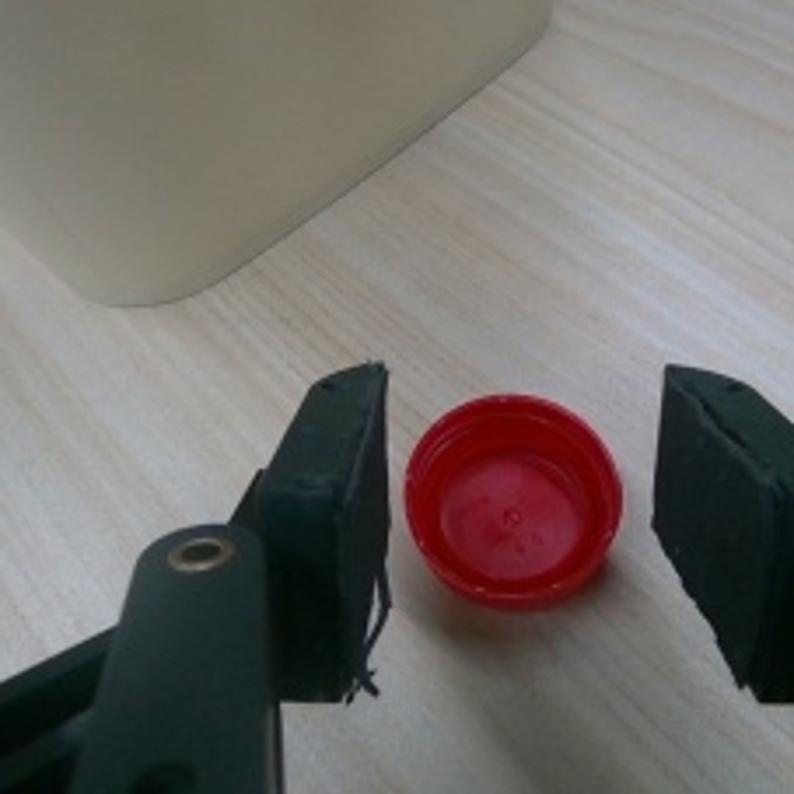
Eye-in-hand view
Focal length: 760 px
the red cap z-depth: 5 inches.
